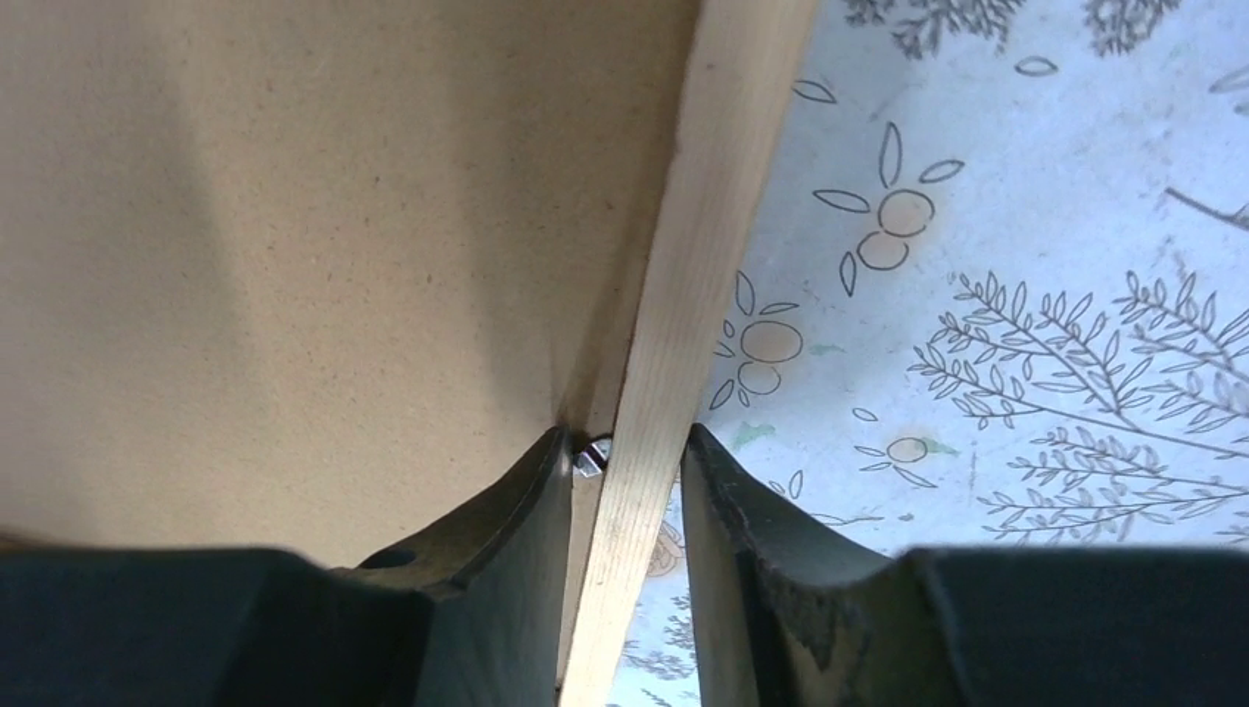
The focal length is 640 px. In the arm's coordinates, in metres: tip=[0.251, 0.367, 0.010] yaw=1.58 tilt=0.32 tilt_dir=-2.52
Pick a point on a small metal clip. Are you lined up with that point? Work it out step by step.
Small metal clip: at (591, 460)
Spot straight below the gripper: (626, 439)
Offset right in the picture: about -0.008 m
Offset up in the picture: about -0.007 m
Picture right, in the arm's axes = (cos(yaw), sin(yaw)) = (cos(1.58), sin(1.58)) = (-0.009, 1.000)
Picture up, in the arm's axes = (-sin(yaw), cos(yaw)) = (-1.000, -0.009)
Move = offset right * picture right + offset up * picture up = -0.008 * (-0.009, 1.000) + (-0.007) * (-1.000, -0.009) = (0.007, -0.008) m
Target = tip + move = (0.251, 0.367) + (0.007, -0.008) = (0.258, 0.359) m
Distance to move = sqrt(0.007^2 + (-0.008)^2) = 0.011 m
Lined up (within 0.02 m)? 0.011 < 0.02, so yes
